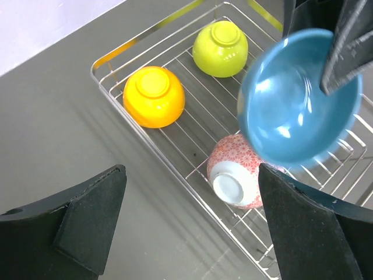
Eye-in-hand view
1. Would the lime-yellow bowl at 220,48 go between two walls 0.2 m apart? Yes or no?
Yes.
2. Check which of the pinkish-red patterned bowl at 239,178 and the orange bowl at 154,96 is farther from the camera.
orange bowl
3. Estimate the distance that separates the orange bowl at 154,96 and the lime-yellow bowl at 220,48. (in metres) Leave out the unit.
0.158
